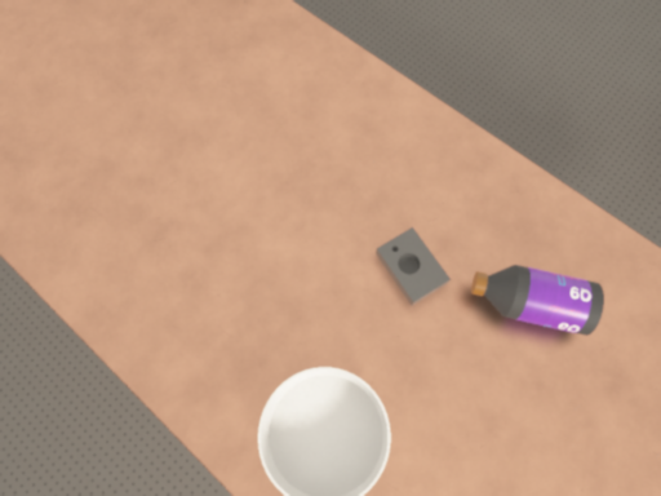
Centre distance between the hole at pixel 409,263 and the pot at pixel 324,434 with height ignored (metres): 0.25 m
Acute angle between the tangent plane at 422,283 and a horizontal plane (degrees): 0 deg
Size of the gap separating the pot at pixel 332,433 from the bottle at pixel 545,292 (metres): 0.18 m
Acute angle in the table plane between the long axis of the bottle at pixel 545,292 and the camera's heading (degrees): 72 deg
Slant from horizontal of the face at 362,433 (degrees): 0 deg
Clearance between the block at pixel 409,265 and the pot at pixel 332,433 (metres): 0.13 m
